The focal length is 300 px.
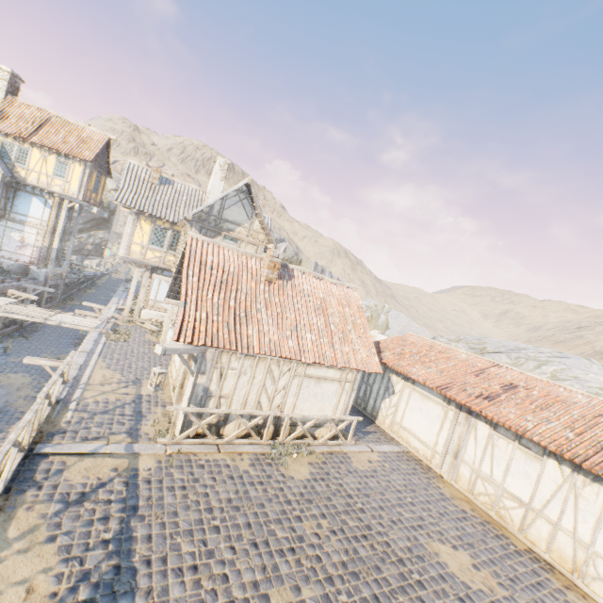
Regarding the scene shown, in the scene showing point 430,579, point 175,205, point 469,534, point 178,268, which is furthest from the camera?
point 175,205

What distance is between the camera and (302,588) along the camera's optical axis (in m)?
5.55

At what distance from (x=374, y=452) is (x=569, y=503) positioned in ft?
18.4

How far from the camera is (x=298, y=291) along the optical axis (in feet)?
39.2

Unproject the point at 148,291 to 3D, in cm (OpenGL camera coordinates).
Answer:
(-1016, 66, -2000)

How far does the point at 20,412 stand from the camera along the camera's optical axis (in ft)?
42.7

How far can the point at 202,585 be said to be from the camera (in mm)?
5102

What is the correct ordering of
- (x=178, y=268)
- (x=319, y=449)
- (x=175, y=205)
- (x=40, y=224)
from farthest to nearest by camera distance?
(x=40, y=224)
(x=175, y=205)
(x=178, y=268)
(x=319, y=449)

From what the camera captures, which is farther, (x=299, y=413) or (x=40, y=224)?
(x=40, y=224)

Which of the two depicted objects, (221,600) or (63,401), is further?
(63,401)

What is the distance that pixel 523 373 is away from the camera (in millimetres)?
12266

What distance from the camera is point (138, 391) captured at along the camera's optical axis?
1096 centimetres

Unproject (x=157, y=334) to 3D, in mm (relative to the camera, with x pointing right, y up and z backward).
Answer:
(-8496, -1978, -17828)

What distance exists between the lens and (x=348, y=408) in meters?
11.5

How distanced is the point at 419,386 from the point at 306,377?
5.63m

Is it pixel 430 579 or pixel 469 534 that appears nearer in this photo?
pixel 430 579

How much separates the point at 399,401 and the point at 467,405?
3.82 meters

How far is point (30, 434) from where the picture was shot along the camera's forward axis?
6.70 m

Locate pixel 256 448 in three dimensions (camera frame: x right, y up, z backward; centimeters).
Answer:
(-141, -461, -949)

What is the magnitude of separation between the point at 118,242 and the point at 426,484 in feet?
200

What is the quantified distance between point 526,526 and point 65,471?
40.3 feet

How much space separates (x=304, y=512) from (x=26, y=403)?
14.1 meters

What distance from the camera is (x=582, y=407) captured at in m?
9.84
